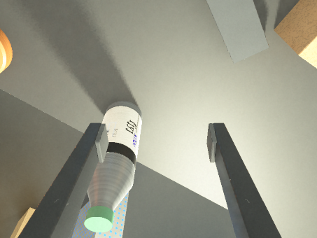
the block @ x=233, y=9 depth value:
30.6 cm.
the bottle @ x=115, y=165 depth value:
32.1 cm.
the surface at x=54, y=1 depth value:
33.6 cm.
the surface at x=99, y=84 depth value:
41.0 cm.
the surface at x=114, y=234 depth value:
140.0 cm.
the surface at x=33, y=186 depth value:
163.6 cm.
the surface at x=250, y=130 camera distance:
45.7 cm.
